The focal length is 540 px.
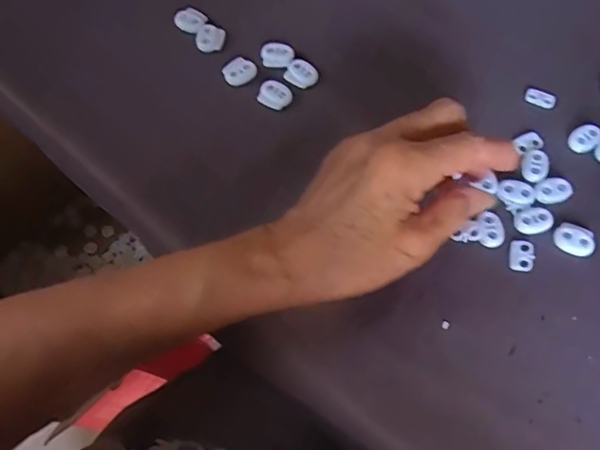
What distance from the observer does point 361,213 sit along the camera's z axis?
0.254m

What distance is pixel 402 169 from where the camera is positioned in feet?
0.829

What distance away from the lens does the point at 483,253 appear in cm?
31.9

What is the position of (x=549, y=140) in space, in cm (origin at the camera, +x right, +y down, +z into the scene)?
(16.2, -5.5, 34.9)

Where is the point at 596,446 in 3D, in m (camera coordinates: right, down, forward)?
(0.152, 0.114, 0.276)

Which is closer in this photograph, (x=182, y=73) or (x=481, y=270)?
(x=481, y=270)

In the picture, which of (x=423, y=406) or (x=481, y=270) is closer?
(x=423, y=406)

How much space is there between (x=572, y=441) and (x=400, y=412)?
0.089m

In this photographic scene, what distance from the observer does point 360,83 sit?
386mm

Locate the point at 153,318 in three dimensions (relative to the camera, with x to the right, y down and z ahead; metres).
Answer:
(-0.071, 0.045, 0.261)

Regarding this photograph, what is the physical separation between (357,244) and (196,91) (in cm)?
25.9

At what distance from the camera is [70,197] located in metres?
0.956

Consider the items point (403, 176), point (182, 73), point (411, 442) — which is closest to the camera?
point (403, 176)

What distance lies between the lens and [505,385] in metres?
0.290

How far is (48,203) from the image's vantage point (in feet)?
3.046

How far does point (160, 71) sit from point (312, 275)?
0.838ft

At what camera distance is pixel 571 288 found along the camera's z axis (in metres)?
0.310

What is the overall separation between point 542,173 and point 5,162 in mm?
777

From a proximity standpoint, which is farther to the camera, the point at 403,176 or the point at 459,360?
the point at 459,360

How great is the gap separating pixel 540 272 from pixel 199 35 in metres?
0.278

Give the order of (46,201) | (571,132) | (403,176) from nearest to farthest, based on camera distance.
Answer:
1. (403,176)
2. (571,132)
3. (46,201)

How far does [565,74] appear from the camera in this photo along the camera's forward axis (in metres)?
0.377

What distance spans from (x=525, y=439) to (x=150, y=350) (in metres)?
0.198
